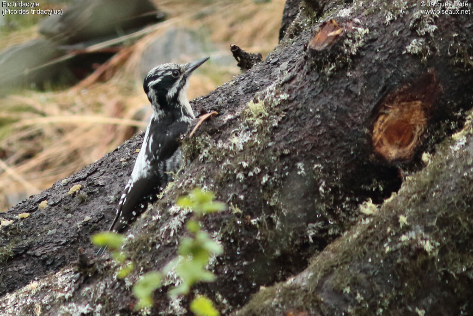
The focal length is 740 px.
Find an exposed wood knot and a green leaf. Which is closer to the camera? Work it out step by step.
Exposed wood knot: at (404, 119), depth ~ 73.3 cm
Green leaf: at (146, 288), depth ~ 57.5 cm
Depths: 57.5 < 73.3
Closer: green leaf
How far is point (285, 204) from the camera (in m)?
0.730
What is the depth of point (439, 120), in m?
0.734
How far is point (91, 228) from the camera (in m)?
0.971
